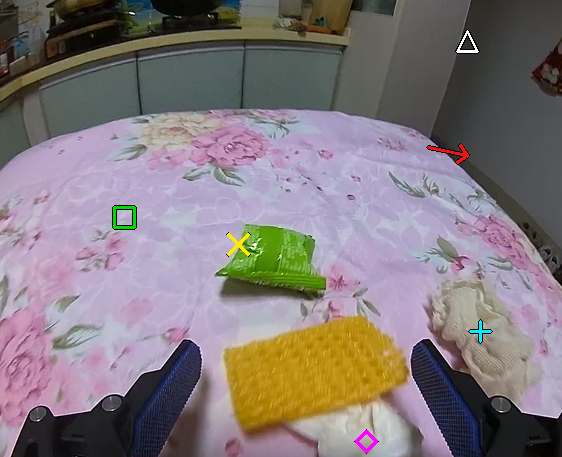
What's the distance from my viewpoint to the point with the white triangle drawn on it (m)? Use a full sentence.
The camera sees the point with the white triangle drawn on it at a depth of 1.574 meters.
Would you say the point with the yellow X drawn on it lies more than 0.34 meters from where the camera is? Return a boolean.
false
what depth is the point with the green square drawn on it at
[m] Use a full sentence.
In camera coordinates, the point with the green square drawn on it has a depth of 0.208 meters.
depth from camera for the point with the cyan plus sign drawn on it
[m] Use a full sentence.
The distance between the lens and the point with the cyan plus sign drawn on it is 0.125 meters.
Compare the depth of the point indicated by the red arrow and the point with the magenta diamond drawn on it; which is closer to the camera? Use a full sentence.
Comparing the point indicated by the red arrow and the point with the magenta diamond drawn on it, the smaller distance from the camera belongs to the point with the magenta diamond drawn on it.
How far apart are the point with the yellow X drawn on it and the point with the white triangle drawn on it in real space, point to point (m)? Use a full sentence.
The actual distance between the point with the yellow X drawn on it and the point with the white triangle drawn on it is close to 2.494 meters.
